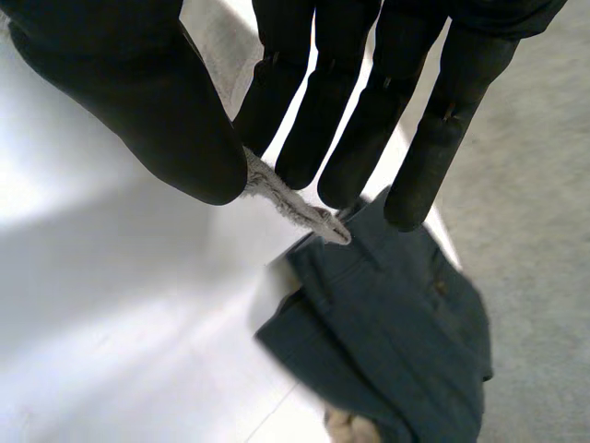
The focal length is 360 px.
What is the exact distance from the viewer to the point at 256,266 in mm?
346

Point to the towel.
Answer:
(290, 206)

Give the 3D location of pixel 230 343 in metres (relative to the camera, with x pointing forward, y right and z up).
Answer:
(0.311, -0.052, -0.107)

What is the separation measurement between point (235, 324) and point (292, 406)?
0.10 m

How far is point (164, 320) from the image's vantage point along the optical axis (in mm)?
281

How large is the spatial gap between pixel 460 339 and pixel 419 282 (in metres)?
0.06

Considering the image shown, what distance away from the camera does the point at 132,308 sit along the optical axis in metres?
0.27

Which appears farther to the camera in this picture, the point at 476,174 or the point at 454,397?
the point at 476,174

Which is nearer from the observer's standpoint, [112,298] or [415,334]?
[112,298]

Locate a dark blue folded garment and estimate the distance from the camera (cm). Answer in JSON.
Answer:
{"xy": [387, 342], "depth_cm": 29.9}

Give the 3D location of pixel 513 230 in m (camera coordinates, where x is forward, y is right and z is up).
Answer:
(0.648, 0.397, -0.021)

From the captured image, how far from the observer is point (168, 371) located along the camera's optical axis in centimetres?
27.5

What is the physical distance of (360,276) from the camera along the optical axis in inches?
12.28

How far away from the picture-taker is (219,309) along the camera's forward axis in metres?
0.31

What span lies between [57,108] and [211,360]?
22.6 cm

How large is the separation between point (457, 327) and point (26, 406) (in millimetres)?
339

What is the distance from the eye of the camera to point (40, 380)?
0.746ft

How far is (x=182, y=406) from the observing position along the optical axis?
276 mm
